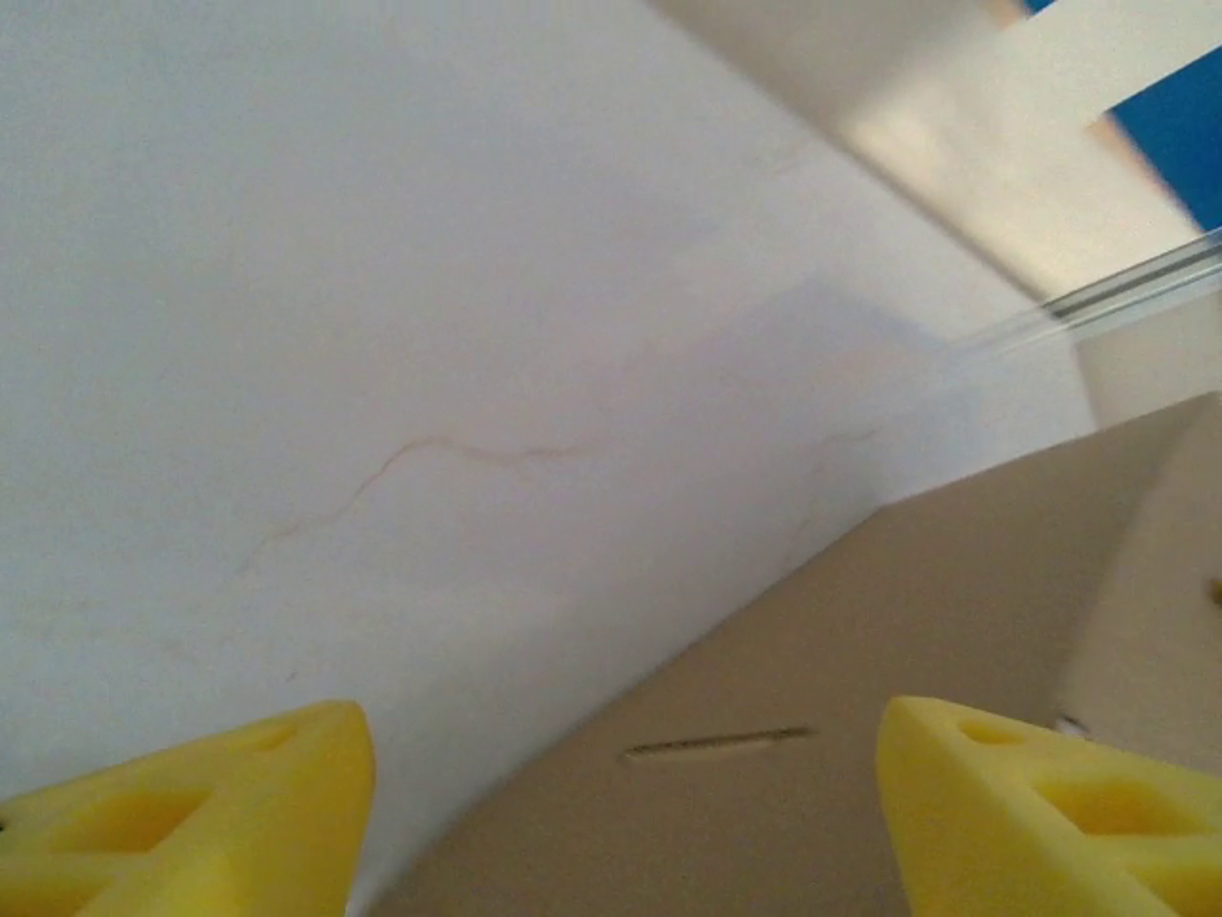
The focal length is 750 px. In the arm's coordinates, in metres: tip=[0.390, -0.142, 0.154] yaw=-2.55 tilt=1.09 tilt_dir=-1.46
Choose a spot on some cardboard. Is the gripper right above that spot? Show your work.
Cardboard: pixel (1045, 549)
Going straight down, the gripper lands at: (270, 783)
Error right in the picture ≈ 0.154 m
Error up in the picture ≈ 0.058 m
Picture right, in the arm's axes = (cos(yaw), sin(yaw)) = (cos(-2.55), sin(-2.55)) = (-0.830, -0.558)
Picture up, in the arm's axes = (-sin(yaw), cos(yaw)) = (0.558, -0.830)
Move = error right × picture right + error up × picture up = 0.154 × (-0.830, -0.558) + 0.058 × (0.558, -0.830) = (-0.095, -0.134) m
Target = tip + move = (0.390, -0.142) + (-0.095, -0.134) = (0.295, -0.276) m
Length of the move = √((-0.095)² + (-0.134)²) = 0.164 m
Lined up (within 0.02 m)? 0.164 ≥ 0.02, so no
